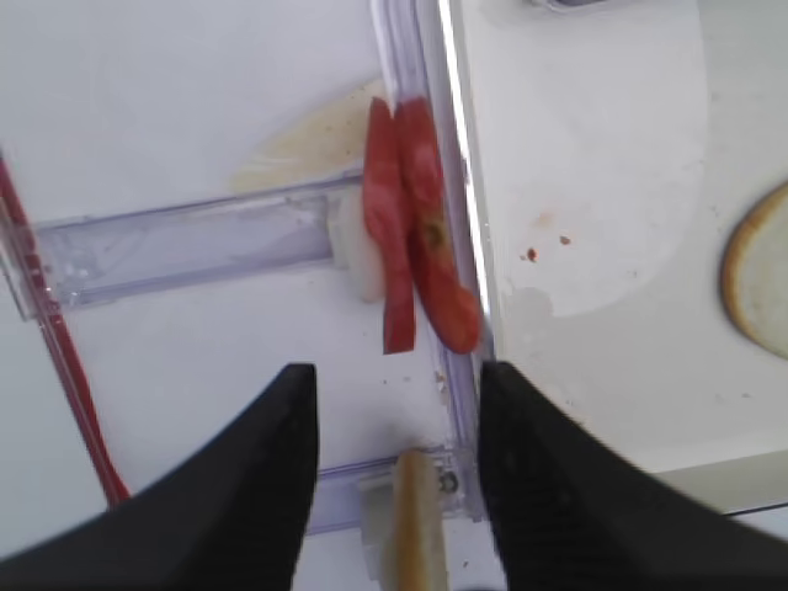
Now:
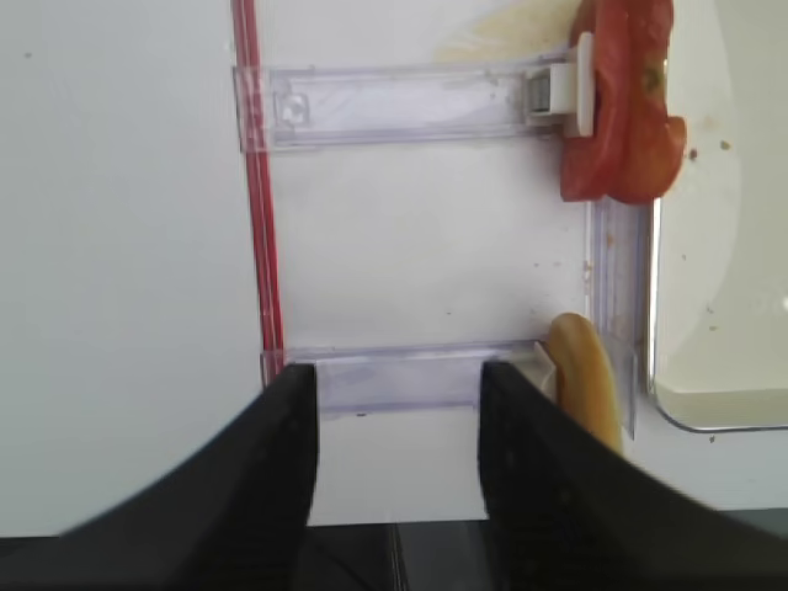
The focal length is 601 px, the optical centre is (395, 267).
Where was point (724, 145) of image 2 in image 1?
[564, 240]
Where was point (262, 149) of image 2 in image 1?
[51, 312]
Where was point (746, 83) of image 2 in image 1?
[580, 171]
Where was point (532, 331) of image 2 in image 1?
[393, 447]
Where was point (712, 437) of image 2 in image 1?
hidden
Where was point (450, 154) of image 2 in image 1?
[265, 286]
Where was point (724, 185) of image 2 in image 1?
[571, 280]
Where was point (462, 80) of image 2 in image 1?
[261, 209]
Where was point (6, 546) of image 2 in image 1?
out of view
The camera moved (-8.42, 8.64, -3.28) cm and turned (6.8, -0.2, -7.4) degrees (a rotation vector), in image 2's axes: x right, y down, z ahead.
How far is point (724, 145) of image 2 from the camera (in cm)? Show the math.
Match in image 1: (564, 240)
Lens distortion: small
Without the rotation = (564, 240) rotated by (-6.8, 0.2, 7.4) degrees = (564, 334)
Disparity in y = 334 - 145 = 189 px
Pixels from centre = 334 - 267 = 67 px
Depth = (focal length * move down - pixels from centre * move ahead) / disparity = (601 * 8.64 - 67 * (-3.28)) / 189 = (5192.64 - (-219.76)) / 189 = 5412.4 / 189 = 28.6 cm
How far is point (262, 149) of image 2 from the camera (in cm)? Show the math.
Match in image 1: (51, 312)
Lens distortion: small
Without the rotation = (51, 312) rotated by (-6.8, 0.2, 7.4) degrees = (42, 339)
Disparity in x = 42 - 262 = -220 px
Pixels from centre = 42 - 395 = -353 px
Depth = (focal length * move right - pixels from centre * move ahead) / disparity = (601 * (-8.42) - (-353) * (-3.28)) / (-220) = (-5060.42 - 1157.84) / (-220) = -6218.26 / (-220) = 28.3 cm
